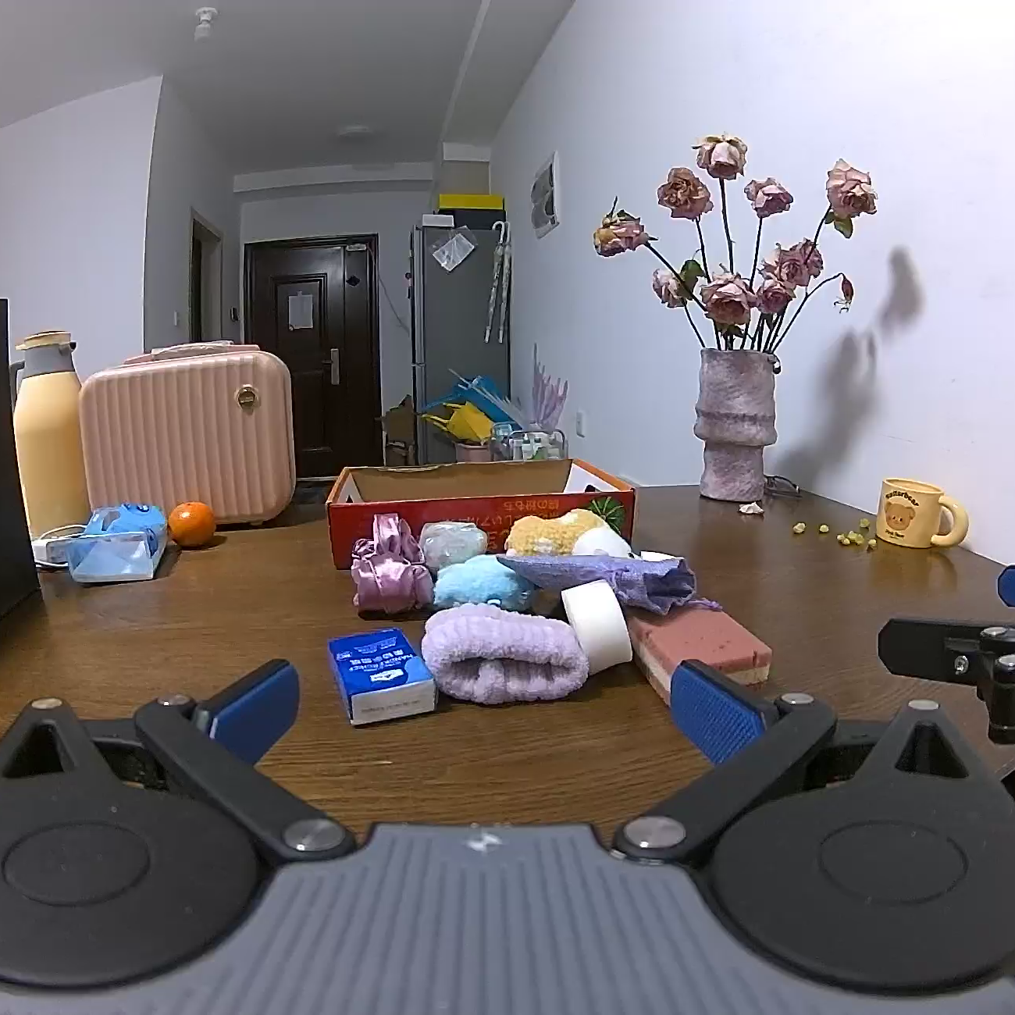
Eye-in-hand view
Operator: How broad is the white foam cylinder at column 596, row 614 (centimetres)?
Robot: The true width of the white foam cylinder at column 596, row 614 is 3.2 centimetres.
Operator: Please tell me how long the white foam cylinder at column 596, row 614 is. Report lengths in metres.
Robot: The longest side of the white foam cylinder at column 596, row 614 is approximately 0.055 metres.
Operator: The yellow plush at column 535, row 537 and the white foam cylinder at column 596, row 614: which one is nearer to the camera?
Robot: Depth-wise, of the yellow plush at column 535, row 537 and the white foam cylinder at column 596, row 614, the nearer is the white foam cylinder.
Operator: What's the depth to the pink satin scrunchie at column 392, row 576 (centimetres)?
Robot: Along the camera's viewing axis, the pink satin scrunchie at column 392, row 576 is 46.4 centimetres out.
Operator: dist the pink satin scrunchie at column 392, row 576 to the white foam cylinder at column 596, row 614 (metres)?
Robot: In the real scene, the pink satin scrunchie at column 392, row 576 and the white foam cylinder at column 596, row 614 are separated by 0.179 metres, point to point.
